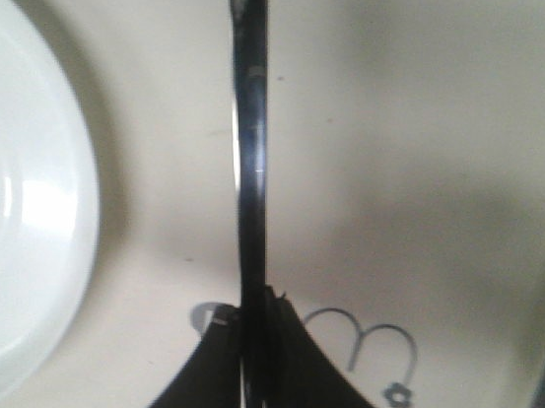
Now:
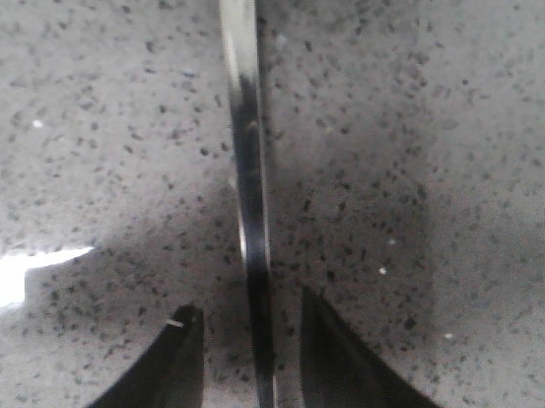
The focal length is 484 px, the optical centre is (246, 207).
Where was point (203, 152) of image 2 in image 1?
out of view
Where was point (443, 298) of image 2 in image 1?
out of view
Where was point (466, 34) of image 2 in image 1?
out of view
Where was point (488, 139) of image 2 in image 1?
out of view
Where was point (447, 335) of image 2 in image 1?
out of view
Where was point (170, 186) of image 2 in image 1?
out of view
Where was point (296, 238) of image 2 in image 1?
out of view
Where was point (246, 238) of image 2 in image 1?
out of view
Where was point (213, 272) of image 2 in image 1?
out of view
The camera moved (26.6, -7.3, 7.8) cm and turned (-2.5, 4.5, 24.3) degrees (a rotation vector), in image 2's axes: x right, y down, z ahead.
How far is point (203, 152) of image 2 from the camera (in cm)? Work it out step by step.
Same point in image 1: out of view, so can't triangulate
Estimated depth: about 12.6 cm
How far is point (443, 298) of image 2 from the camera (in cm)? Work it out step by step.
Same point in image 1: out of view, so can't triangulate
Estimated depth: about 14.0 cm
